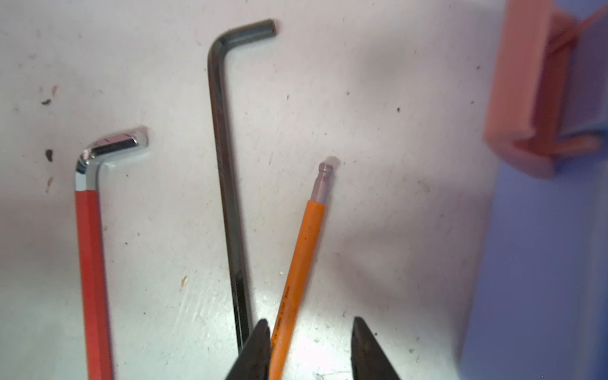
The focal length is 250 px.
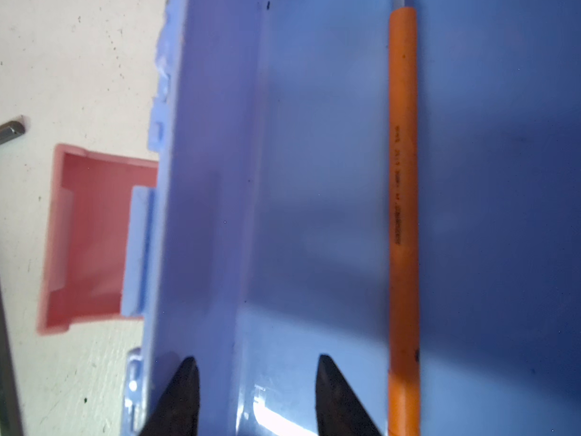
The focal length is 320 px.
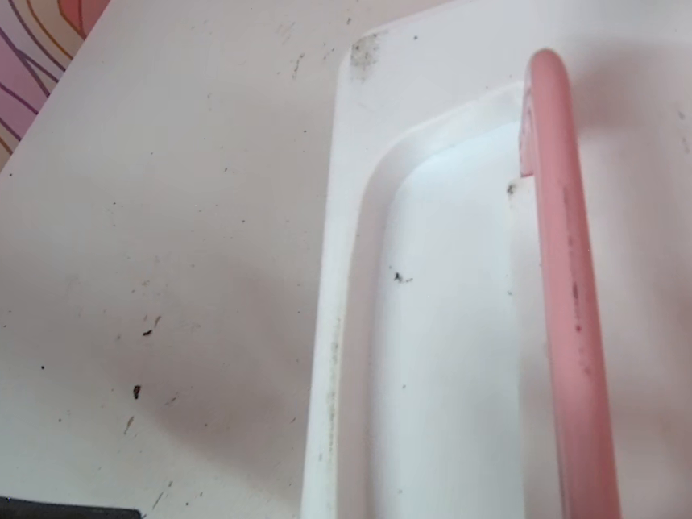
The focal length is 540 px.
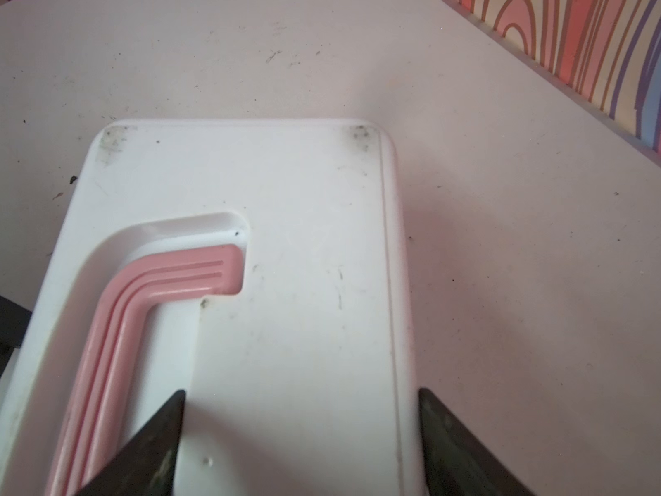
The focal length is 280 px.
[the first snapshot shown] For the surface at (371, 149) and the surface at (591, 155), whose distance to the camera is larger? The surface at (371, 149) is deeper.
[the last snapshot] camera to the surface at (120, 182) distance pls About 10.1 cm.
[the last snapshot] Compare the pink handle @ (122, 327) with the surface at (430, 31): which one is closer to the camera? The pink handle @ (122, 327) is the nearer one.
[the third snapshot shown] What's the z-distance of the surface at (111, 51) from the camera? About 59.4 cm from the camera.
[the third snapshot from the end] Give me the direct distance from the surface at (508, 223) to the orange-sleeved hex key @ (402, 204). About 4.0 cm, straight-line.
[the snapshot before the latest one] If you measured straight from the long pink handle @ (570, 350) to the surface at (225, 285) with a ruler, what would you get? approx 31.5 cm
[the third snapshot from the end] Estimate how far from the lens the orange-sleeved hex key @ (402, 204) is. Roughly 13.0 cm.
